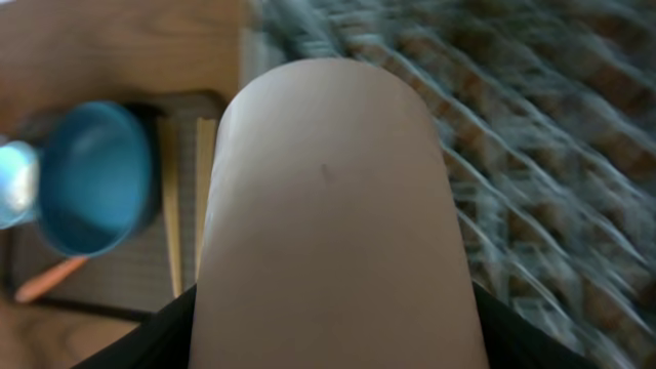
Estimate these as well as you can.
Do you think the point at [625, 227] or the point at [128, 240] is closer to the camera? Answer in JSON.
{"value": "point at [625, 227]"}

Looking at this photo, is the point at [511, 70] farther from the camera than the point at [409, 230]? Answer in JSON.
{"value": true}

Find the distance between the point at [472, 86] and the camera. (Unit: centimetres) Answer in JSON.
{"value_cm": 32.5}

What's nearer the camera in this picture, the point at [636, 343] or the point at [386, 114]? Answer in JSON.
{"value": "point at [386, 114]"}

